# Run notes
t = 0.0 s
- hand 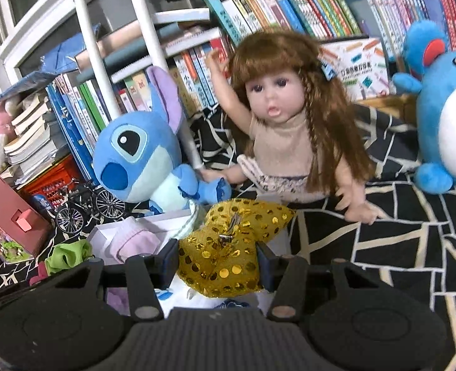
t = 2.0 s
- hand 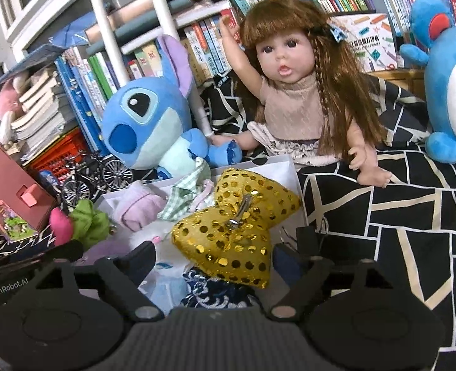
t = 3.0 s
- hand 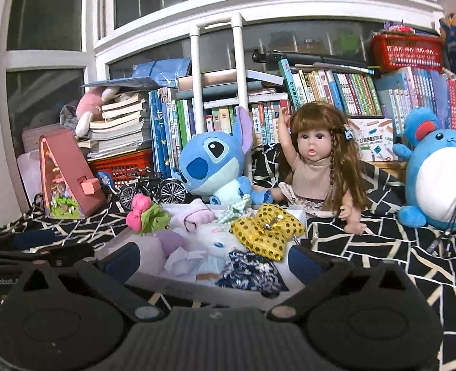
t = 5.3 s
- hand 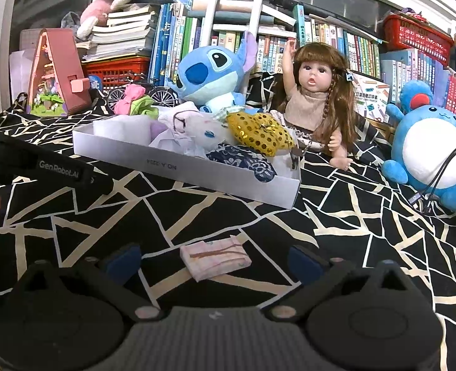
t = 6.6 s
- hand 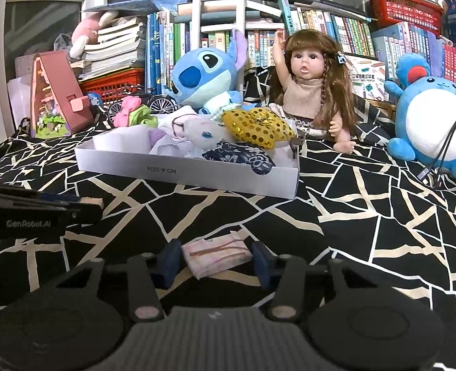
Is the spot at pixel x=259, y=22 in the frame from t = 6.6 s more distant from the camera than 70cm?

no

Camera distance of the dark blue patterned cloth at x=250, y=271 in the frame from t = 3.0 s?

about 25.9cm

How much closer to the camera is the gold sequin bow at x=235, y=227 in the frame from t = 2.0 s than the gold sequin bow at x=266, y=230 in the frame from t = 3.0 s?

13.4cm

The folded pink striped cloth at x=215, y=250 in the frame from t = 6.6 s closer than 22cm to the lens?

yes

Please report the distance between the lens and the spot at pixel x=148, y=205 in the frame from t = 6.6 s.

about 22.8cm

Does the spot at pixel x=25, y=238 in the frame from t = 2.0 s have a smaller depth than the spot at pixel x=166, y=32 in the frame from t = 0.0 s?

no

